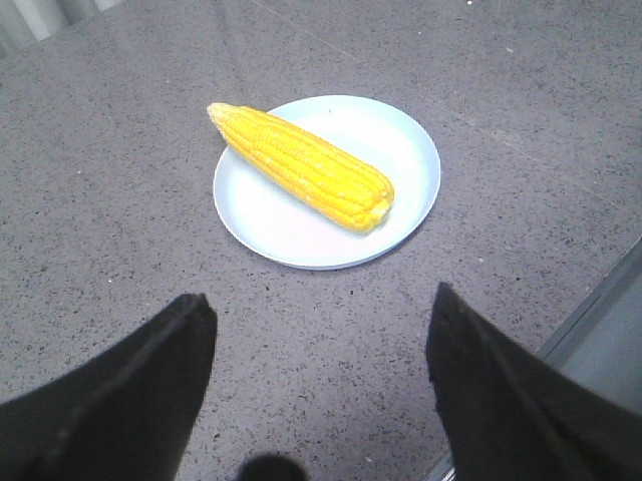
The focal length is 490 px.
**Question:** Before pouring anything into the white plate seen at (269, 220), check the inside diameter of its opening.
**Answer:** Roughly 18 centimetres.

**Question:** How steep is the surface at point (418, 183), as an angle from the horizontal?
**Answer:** Roughly 21°.

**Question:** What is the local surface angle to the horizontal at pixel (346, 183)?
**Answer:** Roughly 7°.

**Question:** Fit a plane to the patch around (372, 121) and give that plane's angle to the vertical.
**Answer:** Roughly 54°.

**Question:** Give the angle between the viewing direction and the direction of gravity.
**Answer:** Roughly 36°.

